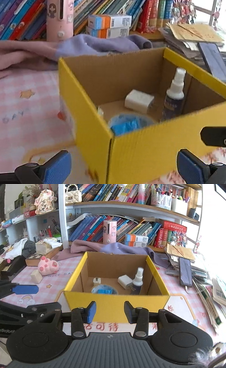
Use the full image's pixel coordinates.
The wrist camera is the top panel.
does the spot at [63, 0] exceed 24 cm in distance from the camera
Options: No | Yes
Yes

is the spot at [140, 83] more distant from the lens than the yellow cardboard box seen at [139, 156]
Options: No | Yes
Yes

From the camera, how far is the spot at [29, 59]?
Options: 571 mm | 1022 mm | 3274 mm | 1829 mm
571 mm

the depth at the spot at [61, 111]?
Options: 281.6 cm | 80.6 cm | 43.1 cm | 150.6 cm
43.1 cm

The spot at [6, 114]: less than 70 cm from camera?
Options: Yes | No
Yes

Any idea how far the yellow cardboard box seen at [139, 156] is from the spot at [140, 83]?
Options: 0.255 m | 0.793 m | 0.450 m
0.255 m

